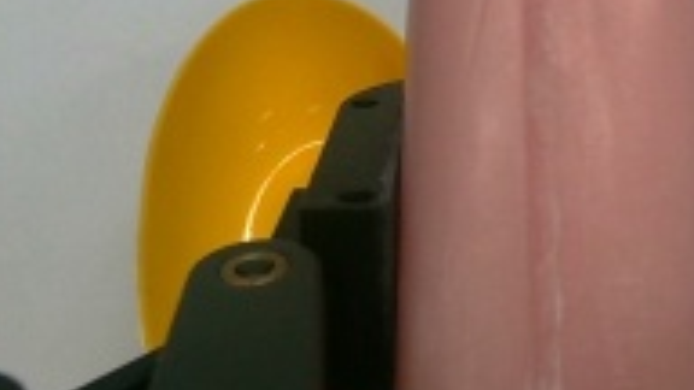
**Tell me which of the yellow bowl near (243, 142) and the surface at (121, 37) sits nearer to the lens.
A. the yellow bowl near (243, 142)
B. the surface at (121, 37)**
A.

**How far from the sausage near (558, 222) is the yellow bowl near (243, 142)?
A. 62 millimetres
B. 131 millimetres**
B.

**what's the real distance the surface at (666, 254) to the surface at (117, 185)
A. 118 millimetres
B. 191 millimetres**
B.

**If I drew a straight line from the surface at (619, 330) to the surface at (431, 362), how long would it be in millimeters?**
18 millimetres

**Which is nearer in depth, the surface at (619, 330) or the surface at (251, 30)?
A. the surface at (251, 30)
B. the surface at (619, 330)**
B.

